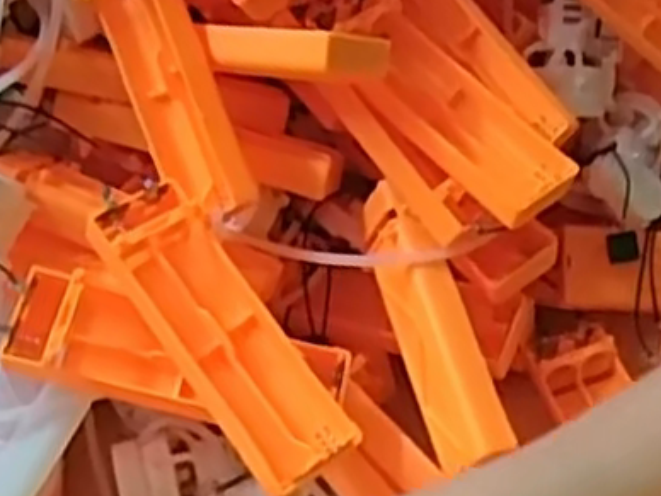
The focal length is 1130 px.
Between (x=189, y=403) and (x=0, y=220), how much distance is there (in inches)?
3.41

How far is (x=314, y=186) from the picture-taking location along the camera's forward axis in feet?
1.391

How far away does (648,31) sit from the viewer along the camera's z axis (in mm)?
439

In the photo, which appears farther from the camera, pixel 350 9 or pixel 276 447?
pixel 350 9

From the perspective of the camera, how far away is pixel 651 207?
45.0 centimetres

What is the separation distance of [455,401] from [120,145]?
0.161m

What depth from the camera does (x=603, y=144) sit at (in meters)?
0.461

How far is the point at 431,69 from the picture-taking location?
0.417m

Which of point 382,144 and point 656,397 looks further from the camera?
point 382,144

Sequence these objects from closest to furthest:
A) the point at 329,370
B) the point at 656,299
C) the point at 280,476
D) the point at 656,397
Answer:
the point at 656,397, the point at 280,476, the point at 329,370, the point at 656,299

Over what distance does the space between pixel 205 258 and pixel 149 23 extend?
88mm

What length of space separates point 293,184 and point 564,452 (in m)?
0.190

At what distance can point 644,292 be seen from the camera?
44.3 centimetres

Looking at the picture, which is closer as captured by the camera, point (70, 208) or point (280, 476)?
point (280, 476)

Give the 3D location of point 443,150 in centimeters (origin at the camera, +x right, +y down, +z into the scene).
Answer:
(3.9, -3.4, 39.1)

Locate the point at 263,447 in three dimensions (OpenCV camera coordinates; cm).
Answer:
(-2.0, 6.1, 36.1)

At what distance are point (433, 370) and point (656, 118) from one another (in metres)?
0.163

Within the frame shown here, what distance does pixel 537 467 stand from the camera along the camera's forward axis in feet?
0.841

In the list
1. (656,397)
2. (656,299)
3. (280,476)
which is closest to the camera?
(656,397)

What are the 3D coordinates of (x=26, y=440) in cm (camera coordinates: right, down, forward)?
(-9.6, 6.1, 37.7)

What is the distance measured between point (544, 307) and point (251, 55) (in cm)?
16.3

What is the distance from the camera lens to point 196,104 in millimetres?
389

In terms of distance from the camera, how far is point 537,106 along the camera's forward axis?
1.323ft
